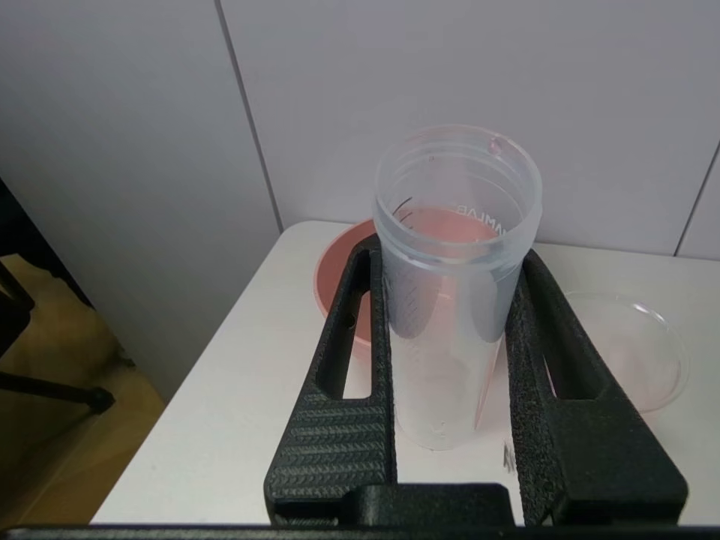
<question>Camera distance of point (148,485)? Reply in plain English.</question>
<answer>From the viewpoint of this photo, point (148,485) is 34.4 centimeters away.</answer>
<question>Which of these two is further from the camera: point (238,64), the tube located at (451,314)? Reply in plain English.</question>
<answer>Between the tube located at (451,314) and point (238,64), the one that lies farther from the camera is point (238,64).</answer>
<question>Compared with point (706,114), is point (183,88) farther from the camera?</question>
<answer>yes</answer>
